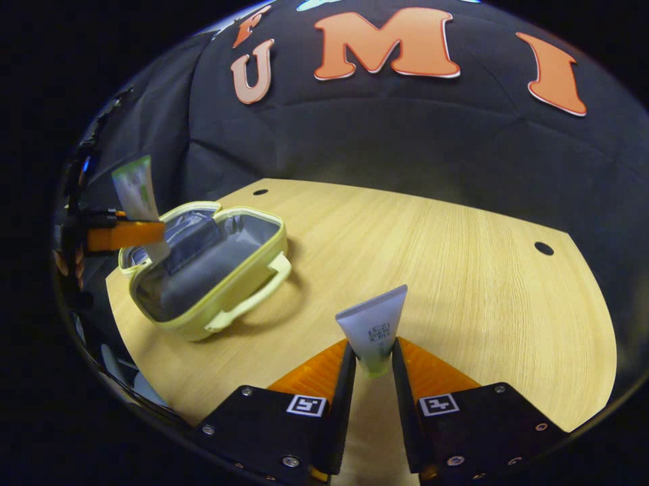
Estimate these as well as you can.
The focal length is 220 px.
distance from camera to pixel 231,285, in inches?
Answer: 10.4
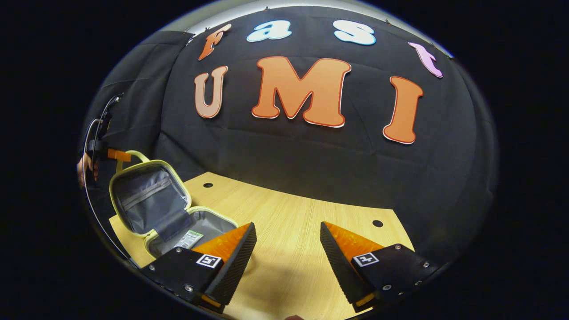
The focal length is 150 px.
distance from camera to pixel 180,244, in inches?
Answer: 10.0
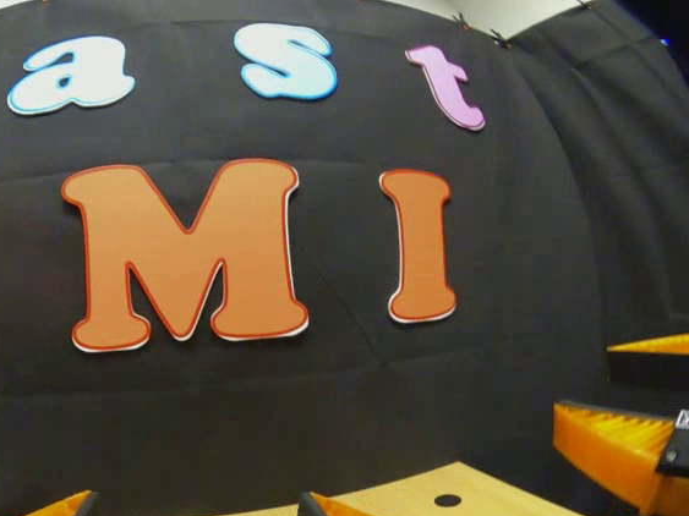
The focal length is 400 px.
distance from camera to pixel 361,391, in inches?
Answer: 25.8
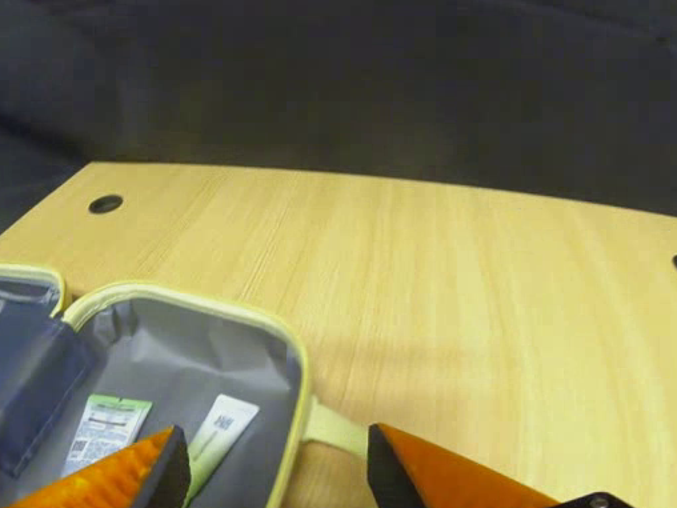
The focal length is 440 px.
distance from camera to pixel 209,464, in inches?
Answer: 10.0
